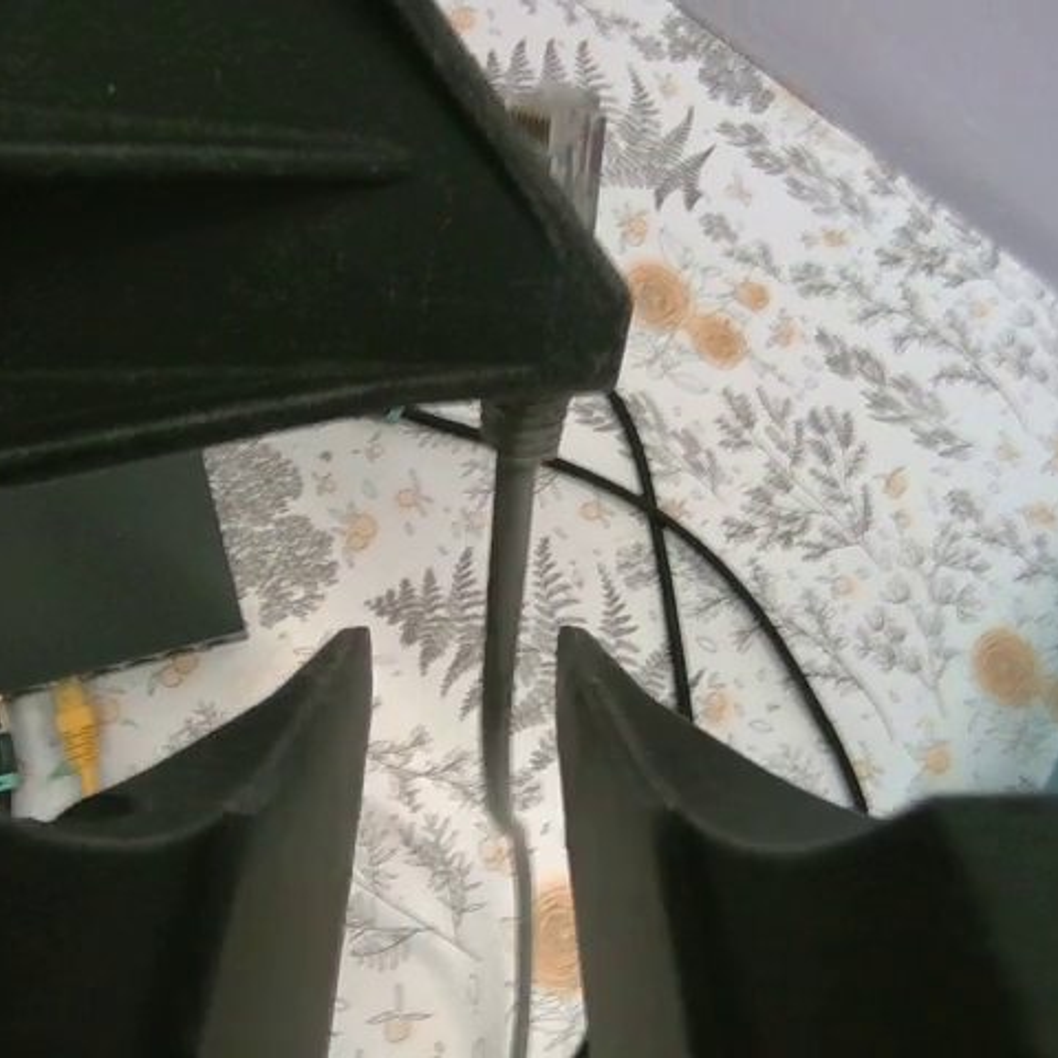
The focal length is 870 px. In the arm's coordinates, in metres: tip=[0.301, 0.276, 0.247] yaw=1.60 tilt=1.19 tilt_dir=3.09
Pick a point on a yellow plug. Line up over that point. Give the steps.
Yellow plug: at (76, 715)
Going straight down, the gripper lands at: (371, 747)
Offset right in the picture ≈ -0.116 m
Offset up in the picture ≈ 0.008 m
Picture right, in the arm's axes = (cos(yaw), sin(yaw)) = (cos(1.60), sin(1.60)) = (-0.029, 1.000)
Picture up, in the arm's axes = (-sin(yaw), cos(yaw)) = (-1.000, -0.029)
Move = offset right × picture right + offset up × picture up = -0.116 × (-0.029, 1.000) + 0.008 × (-1.000, -0.029) = (-0.005, -0.116) m
Target = tip + move = (0.301, 0.276) + (-0.005, -0.116) = (0.296, 0.160) m
Length of the move = √((-0.005)² + (-0.116)²) = 0.116 m
Already lined up (within 0.02 m)? 0.116 ≥ 0.02, so no
